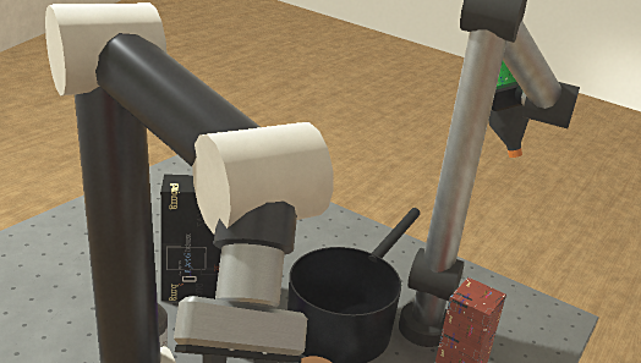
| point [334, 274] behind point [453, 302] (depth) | 0.9 ft |
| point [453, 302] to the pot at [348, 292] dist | 1.1 ft |
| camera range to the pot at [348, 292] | 4.5 ft |
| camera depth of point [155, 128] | 2.3 ft |
